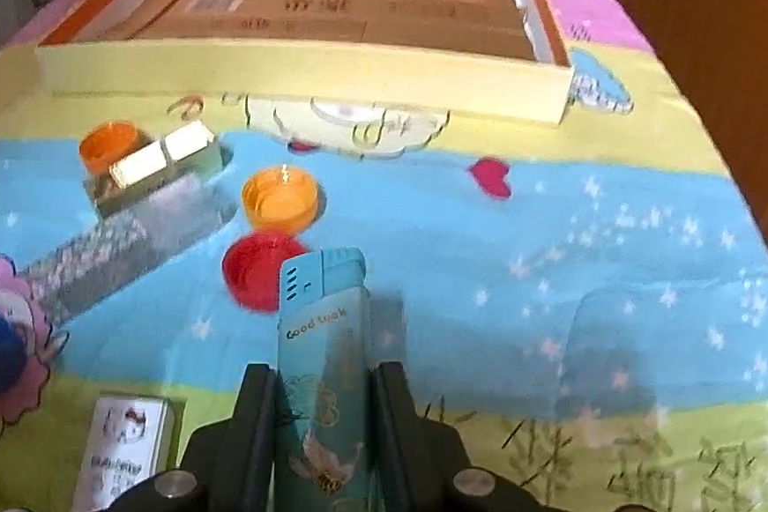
(1) Keeping the gold box seen at (157, 172) where it is, which way must the shallow cardboard tray seen at (298, 84) be moved to reach it, right or left?
Solution: left
(2) The teal lighter is fixed. To meet it, should the shallow cardboard tray seen at (298, 84) go farther from the camera or closer to the camera? Reply with one of those two words.
Solution: closer
(3) Against the red cap seen at (249, 269), is the white box seen at (122, 454) positioned right or left in this shot?
Solution: left
